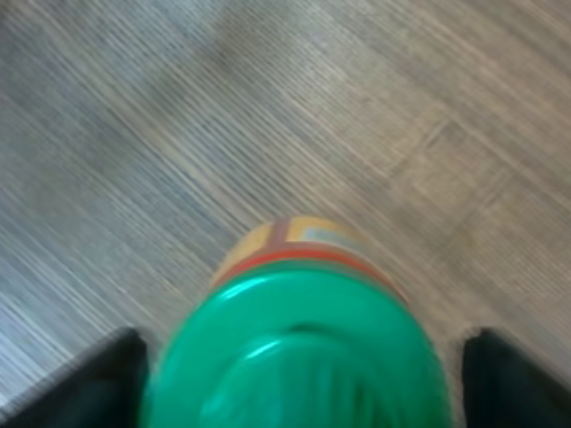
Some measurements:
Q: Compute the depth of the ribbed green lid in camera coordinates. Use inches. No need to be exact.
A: 3 in
